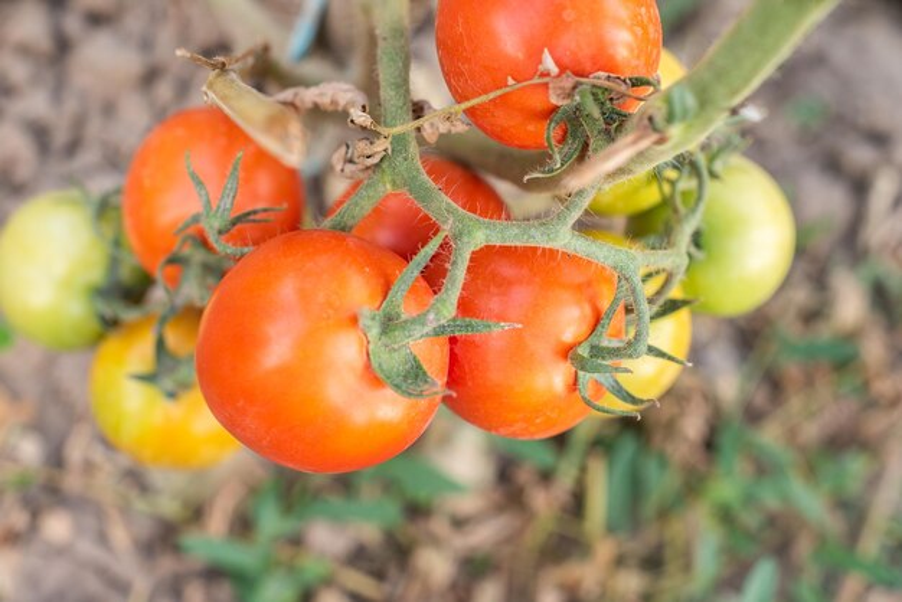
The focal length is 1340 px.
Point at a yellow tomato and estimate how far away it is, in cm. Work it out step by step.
Pixel: (660, 337)
Edge pixels: (630, 242), (653, 398)
Apparent size = sqrt((653 - 630)**2 + (398 - 242)**2) = 158 px
Physical size ~ 4.3 cm
Depth = focal length * physical size / apparent size = 1340 * 4.3 / 158 = 36.5 cm
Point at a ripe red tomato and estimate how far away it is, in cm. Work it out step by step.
Pixel: (311, 355)
Edge pixels: (271, 242), (352, 470)
Apparent size = sqrt((352 - 271)**2 + (470 - 242)**2) = 242 px
Physical size ~ 5.5 cm
Depth = focal length * physical size / apparent size = 1340 * 5.5 / 242 = 30.5 cm
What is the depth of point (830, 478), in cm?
57.8
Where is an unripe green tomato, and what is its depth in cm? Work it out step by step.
Pixel: (735, 241)
Edge pixels: (718, 314), (754, 163)
Apparent size = sqrt((754 - 718)**2 + (314 - 163)**2) = 155 px
Physical size ~ 4.7 cm
Depth = focal length * physical size / apparent size = 1340 * 4.7 / 155 = 40.6 cm
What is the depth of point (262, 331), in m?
0.303
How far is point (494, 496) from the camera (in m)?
0.576
